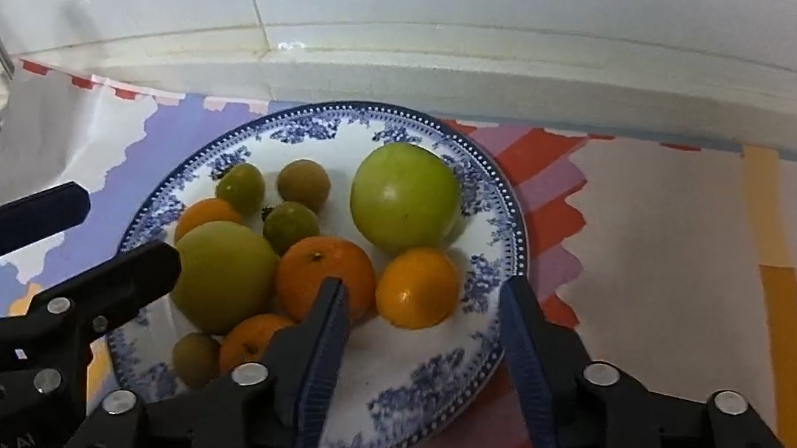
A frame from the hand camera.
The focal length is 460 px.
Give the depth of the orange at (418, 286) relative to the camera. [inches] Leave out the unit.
6.7

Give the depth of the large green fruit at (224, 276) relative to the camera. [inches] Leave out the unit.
6.5

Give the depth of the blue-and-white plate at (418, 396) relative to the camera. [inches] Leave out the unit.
6.0

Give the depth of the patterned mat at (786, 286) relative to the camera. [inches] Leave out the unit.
6.6

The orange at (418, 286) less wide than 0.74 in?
no

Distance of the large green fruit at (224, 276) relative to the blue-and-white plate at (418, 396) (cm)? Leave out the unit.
8.8

